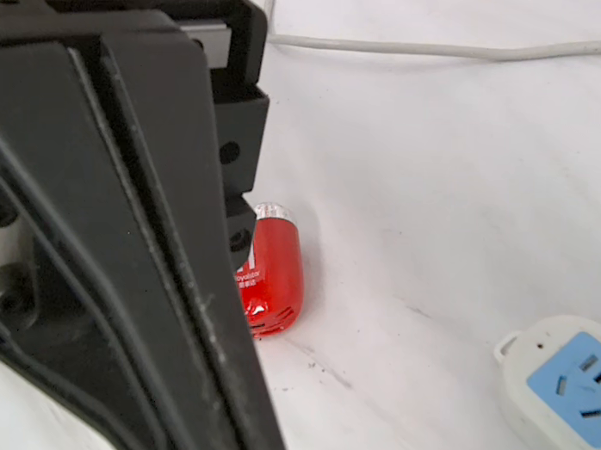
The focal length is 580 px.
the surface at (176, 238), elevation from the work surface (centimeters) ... 21.7
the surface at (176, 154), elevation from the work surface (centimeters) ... 21.9
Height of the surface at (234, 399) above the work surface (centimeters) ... 20.9
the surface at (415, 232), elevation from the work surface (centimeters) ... 0.0
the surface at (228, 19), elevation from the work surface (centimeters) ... 20.6
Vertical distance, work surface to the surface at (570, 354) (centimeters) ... 2.7
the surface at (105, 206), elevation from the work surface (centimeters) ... 22.4
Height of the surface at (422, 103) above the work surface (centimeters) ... 0.0
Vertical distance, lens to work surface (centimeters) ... 27.9
